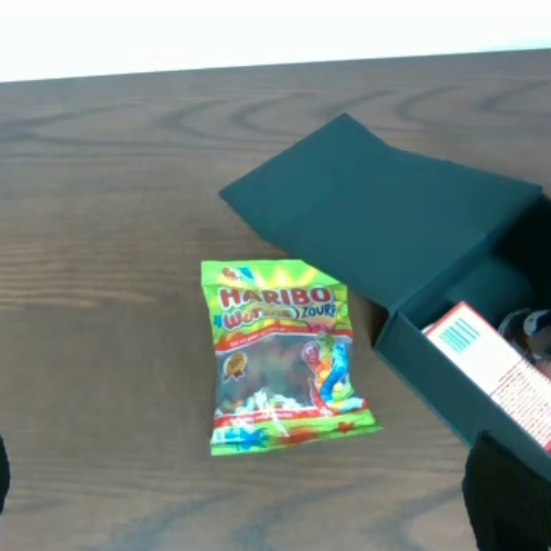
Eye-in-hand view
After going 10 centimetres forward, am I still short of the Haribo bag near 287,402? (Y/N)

Y

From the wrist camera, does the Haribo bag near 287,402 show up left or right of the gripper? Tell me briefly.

Right.

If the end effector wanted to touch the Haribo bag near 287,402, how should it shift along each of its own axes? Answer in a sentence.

The gripper should go 4.6 centimetres to the right, 20.3 centimetres down and 25.6 centimetres forward.

